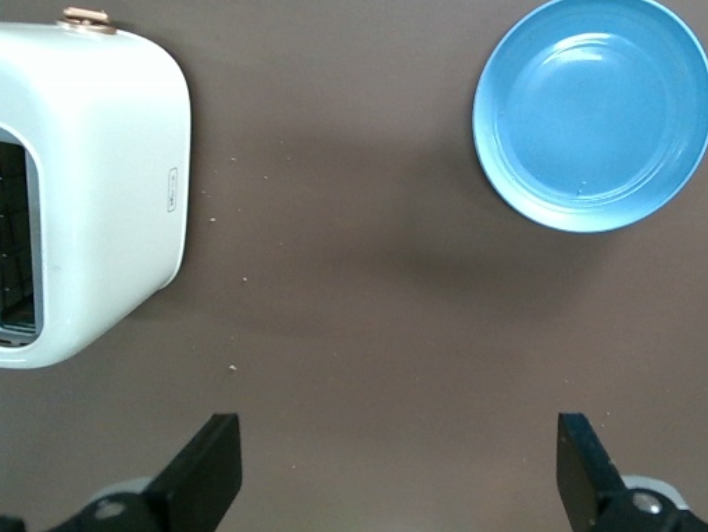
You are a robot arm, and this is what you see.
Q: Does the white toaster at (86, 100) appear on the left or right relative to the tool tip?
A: left
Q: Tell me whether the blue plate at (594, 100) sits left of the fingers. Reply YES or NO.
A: NO
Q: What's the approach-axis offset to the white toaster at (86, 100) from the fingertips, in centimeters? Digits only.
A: 17.4
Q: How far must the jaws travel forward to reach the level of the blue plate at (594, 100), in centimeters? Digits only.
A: 30.5
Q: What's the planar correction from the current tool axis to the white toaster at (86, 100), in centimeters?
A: 20.4 left; 12.1 up
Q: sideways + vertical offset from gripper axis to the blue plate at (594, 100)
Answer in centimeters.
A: 14.5 right; 13.8 up
